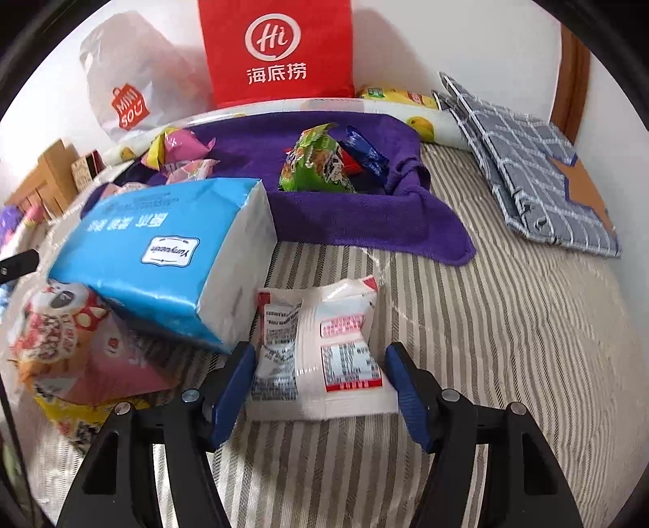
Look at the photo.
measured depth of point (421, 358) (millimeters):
119
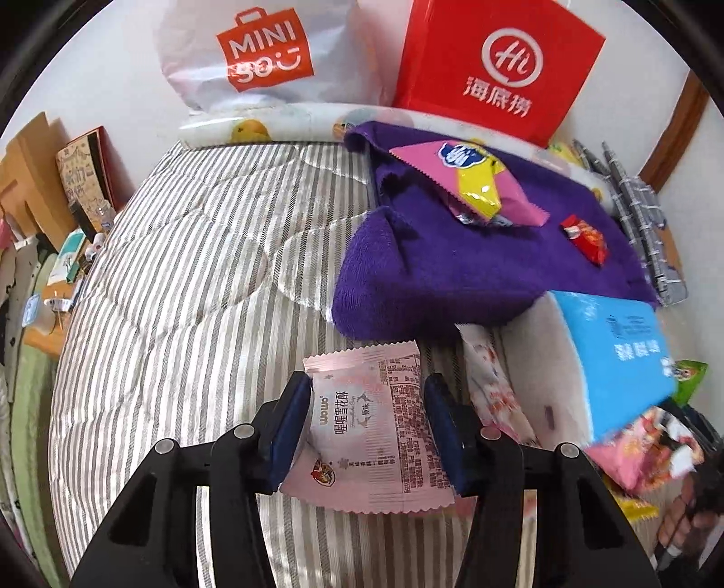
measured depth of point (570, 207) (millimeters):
287
